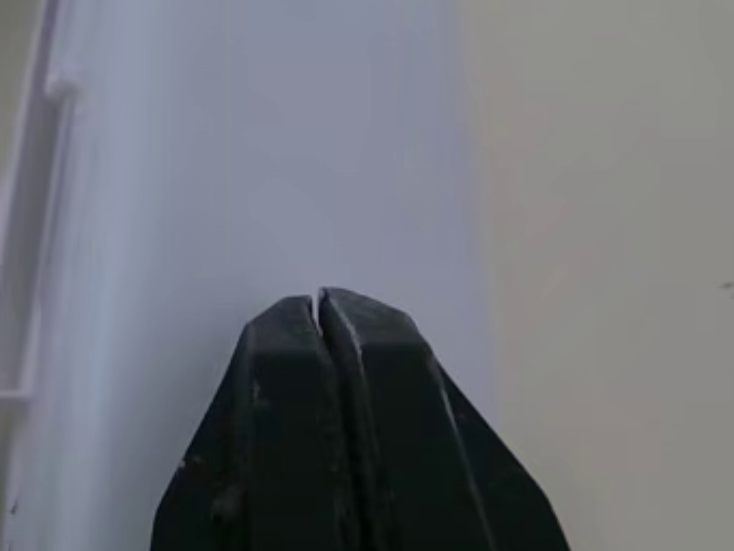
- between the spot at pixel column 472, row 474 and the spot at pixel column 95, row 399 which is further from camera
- the spot at pixel column 95, row 399
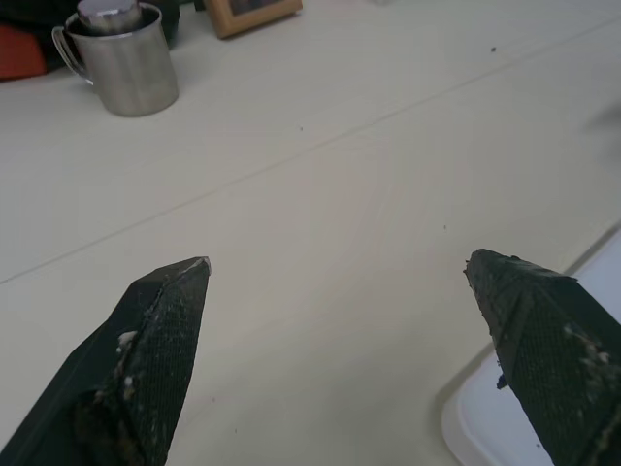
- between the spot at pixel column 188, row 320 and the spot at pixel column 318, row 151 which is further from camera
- the spot at pixel column 318, row 151
